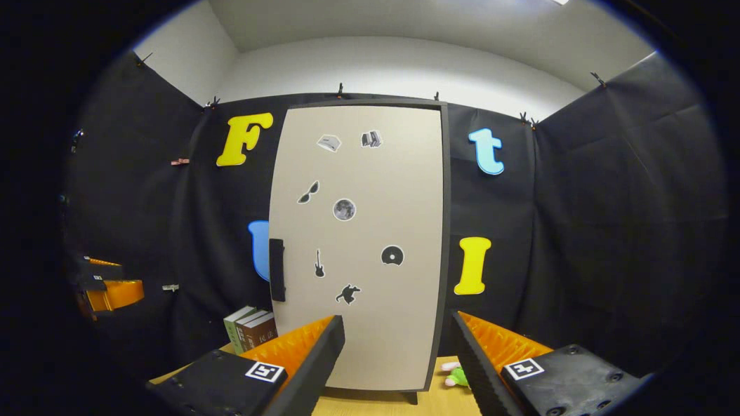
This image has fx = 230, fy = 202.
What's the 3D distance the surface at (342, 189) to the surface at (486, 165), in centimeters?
approx. 34.8cm
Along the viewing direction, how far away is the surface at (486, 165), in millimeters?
approx. 415mm
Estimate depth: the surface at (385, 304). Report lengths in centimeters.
approx. 18.1cm
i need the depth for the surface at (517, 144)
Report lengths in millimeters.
approx. 428mm
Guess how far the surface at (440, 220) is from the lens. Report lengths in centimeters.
approx. 18.8cm
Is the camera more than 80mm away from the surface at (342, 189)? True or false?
true
